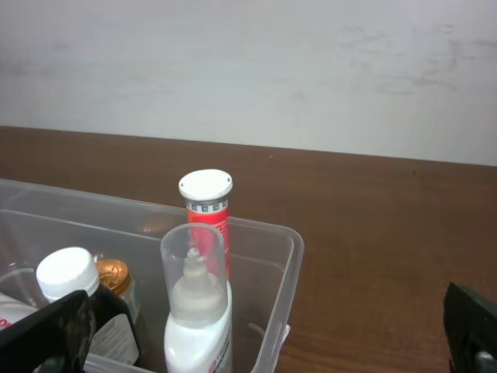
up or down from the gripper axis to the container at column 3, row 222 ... down
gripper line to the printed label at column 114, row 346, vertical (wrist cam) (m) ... 0.12 down
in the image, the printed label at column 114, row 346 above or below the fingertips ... below
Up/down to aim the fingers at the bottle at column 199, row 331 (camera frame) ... down
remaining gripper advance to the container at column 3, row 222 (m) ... 0.21
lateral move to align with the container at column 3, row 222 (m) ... 0.25 left
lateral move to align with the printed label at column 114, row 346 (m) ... 0.09 left
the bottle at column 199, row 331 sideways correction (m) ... 0.03 left
